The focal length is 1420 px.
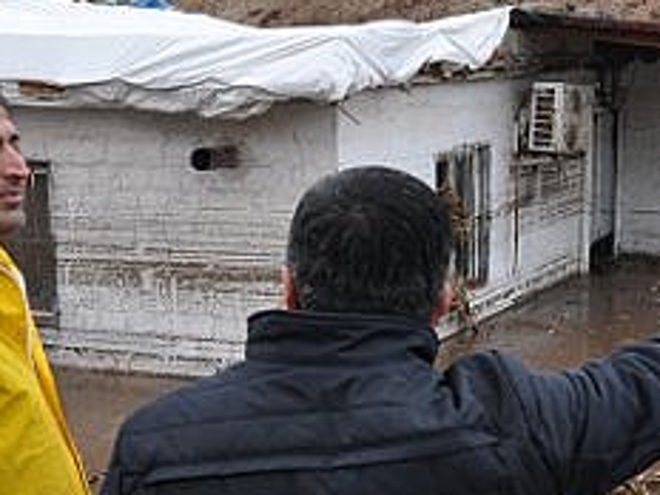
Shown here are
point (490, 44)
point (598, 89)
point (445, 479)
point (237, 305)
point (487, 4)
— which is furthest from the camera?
point (487, 4)

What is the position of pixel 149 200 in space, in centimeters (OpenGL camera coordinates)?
(-130, 34, -1022)

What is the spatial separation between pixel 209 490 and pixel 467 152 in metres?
10.4

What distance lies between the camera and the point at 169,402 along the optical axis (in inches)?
71.3

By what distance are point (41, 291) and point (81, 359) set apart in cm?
61

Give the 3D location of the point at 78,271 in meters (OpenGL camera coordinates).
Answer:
(-1.86, -0.18, -10.52)

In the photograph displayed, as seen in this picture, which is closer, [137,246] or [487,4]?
[137,246]

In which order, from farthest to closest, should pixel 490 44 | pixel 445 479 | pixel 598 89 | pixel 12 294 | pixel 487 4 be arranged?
1. pixel 487 4
2. pixel 598 89
3. pixel 490 44
4. pixel 12 294
5. pixel 445 479

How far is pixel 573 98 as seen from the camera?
508 inches

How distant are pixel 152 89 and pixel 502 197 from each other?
4158 mm

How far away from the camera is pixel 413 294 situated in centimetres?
186

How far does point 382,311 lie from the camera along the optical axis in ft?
6.06

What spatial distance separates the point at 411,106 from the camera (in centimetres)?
1091

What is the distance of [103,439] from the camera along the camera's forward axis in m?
8.64

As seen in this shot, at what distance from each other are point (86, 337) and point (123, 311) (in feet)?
1.26

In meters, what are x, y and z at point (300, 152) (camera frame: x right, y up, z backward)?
(-0.21, 0.66, -9.81)

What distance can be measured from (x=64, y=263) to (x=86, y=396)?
3.99 ft

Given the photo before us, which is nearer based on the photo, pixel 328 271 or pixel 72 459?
pixel 328 271

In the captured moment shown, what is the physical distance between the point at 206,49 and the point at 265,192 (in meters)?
1.10

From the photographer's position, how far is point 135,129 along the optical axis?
33.2ft

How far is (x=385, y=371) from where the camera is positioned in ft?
5.94

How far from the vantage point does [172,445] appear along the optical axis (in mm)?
1779

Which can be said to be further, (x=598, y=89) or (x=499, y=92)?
(x=598, y=89)
